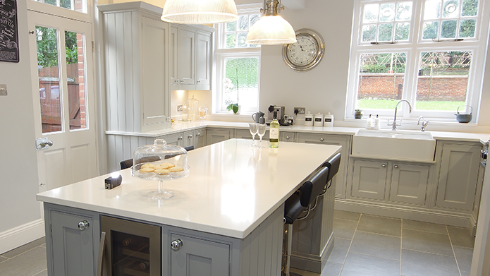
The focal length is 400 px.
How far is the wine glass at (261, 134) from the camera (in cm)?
322.7
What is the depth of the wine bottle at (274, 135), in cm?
322.3
